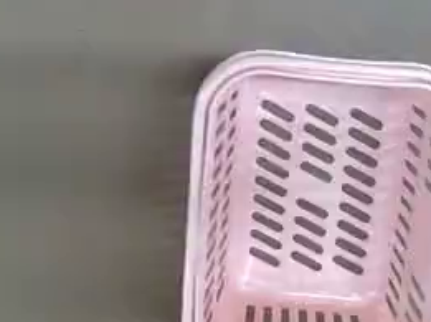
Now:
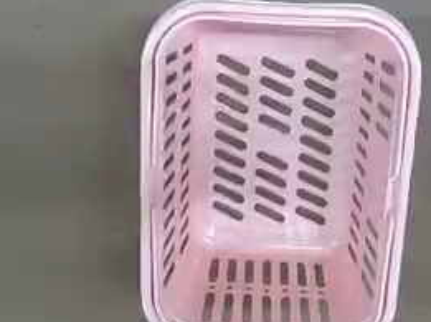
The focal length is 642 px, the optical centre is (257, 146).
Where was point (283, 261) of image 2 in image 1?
[319, 311]
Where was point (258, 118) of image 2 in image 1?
[300, 165]
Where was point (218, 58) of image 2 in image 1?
[263, 104]
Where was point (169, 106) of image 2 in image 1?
[218, 154]
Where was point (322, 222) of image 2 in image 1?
[360, 272]
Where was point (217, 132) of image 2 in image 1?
[257, 178]
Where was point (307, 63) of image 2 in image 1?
[352, 112]
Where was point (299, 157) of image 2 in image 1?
[340, 206]
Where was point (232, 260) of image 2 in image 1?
[267, 308]
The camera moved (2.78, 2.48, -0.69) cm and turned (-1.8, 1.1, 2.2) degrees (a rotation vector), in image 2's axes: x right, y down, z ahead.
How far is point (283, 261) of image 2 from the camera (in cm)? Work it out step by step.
In image 1: (319, 311)
Lens distortion: small
Corrected for the turn = (319, 311) rotated by (1.8, -1.1, -2.2) degrees = (312, 287)
Parallax in x = 312 - 283 = 29 px
Pixels from centre = 312 - 257 = 55 px
Depth = (focal length × move right - pixels from centre × move ahead) / parallax = (642 × 2.78 - 55 × (-0.69)) / 29 = (1784.76 - (-37.95)) / 29 = 1822.71 / 29 = 62.9 cm
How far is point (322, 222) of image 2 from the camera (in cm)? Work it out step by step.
In image 1: (360, 272)
Lens distortion: small
Corrected for the turn = (360, 272) rotated by (1.8, -1.1, -2.2) degrees = (351, 247)
Parallax in x = 351 - 322 = 29 px
Pixels from centre = 351 - 257 = 94 px
Depth = (focal length × move right - pixels from centre × move ahead) / parallax = (642 × 2.78 - 94 × (-0.69)) / 29 = (1784.76 - (-64.86)) / 29 = 1849.62 / 29 = 63.8 cm
